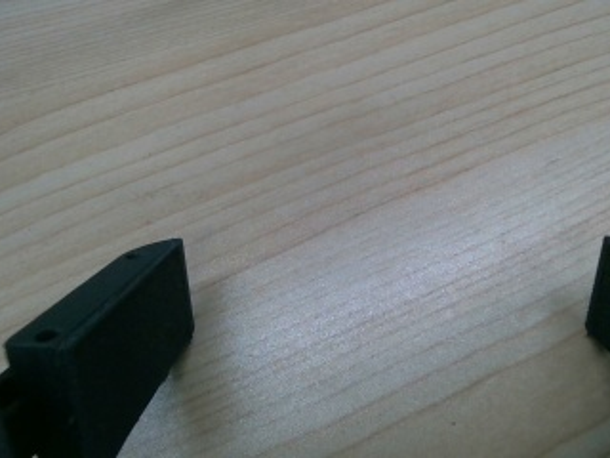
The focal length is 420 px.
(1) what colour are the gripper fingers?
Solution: They're black.
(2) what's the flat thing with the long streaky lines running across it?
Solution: It's a wooden surface, probably a tabletop, with the grain showing.
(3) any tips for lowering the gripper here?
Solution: Go down slowly and stop at light contact so the fingertips don't scratch what's underneath.
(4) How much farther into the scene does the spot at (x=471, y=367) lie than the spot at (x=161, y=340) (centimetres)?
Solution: The spot at (x=471, y=367) is 3.0 cm farther back.
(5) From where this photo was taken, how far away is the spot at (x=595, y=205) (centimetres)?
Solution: 13.5 cm from the camera.
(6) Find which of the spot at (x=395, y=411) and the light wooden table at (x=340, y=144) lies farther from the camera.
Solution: The light wooden table at (x=340, y=144) is the more distant one.
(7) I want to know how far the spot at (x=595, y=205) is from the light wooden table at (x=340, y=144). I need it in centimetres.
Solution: Approximately 9.4 cm.
